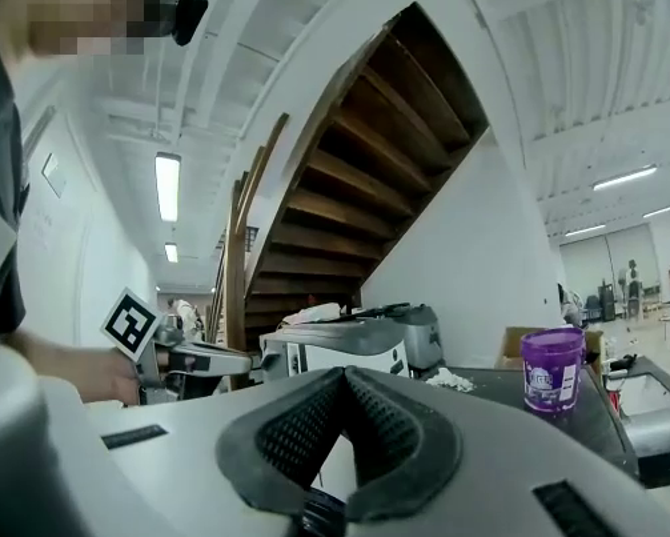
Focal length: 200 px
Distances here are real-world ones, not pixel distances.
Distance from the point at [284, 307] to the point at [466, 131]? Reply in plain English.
Around 2.28 m, point to point.
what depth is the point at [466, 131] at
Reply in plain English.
Looks like 1.30 m.
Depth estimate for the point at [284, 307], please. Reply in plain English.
Approximately 1.91 m.
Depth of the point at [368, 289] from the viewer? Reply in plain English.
Somewhere near 2.11 m.
